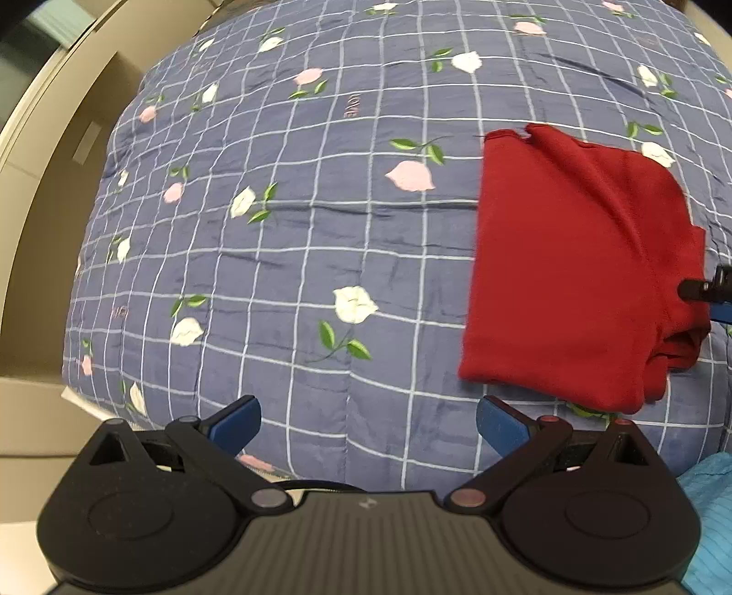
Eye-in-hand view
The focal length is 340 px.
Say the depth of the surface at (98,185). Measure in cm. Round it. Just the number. 135
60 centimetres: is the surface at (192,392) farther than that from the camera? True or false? false
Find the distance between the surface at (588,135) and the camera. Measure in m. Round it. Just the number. 0.31
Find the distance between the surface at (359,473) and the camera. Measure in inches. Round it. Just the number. 13
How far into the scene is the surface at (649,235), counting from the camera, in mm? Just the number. 251
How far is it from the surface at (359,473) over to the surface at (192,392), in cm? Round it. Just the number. 25
